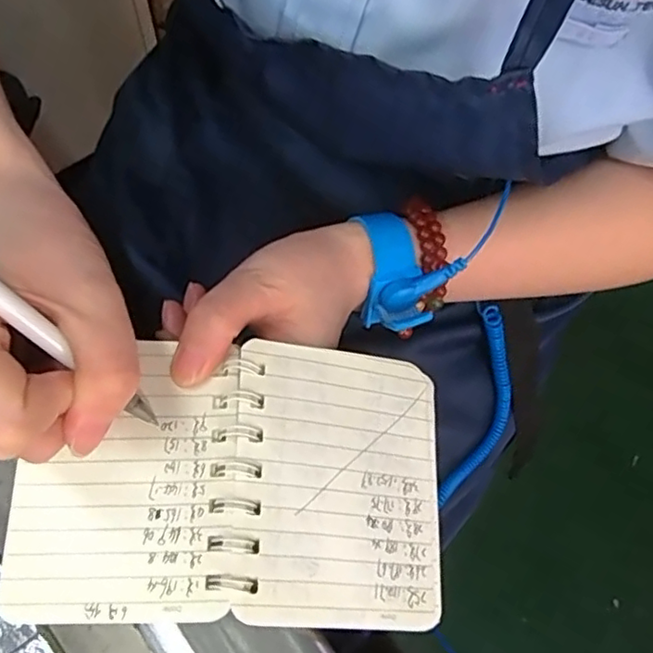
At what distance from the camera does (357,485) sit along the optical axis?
217 mm

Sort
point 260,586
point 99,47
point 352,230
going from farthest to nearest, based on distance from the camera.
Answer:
1. point 99,47
2. point 352,230
3. point 260,586

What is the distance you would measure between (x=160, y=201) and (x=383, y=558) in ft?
0.918

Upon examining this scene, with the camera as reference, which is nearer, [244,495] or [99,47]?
[244,495]

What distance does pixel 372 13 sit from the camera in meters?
0.239

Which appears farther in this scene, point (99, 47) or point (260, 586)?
point (99, 47)

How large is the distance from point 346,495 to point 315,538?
2.1cm

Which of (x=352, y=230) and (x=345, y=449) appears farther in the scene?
(x=352, y=230)

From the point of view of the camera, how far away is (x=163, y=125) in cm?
41.1

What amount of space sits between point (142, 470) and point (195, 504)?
0.023m

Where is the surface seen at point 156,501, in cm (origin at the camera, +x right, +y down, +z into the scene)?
(-5.9, 6.0, 19.9)

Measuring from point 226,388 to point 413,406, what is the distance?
0.075m

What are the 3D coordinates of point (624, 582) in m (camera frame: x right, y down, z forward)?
(0.493, 0.427, 0.995)

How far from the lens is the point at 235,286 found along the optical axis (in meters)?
0.231

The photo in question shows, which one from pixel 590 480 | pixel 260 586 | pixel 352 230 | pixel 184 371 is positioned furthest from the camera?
pixel 590 480

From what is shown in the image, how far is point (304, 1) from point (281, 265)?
0.095 m

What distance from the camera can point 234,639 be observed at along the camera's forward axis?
7.36 inches

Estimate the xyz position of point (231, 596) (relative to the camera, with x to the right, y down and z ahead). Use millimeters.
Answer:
(-31, 87, 183)

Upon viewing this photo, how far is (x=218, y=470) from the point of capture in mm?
204

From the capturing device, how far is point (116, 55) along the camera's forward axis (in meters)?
0.975

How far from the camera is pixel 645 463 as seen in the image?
110.4 cm

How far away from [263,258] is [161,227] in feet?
0.601

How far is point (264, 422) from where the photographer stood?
0.212 metres
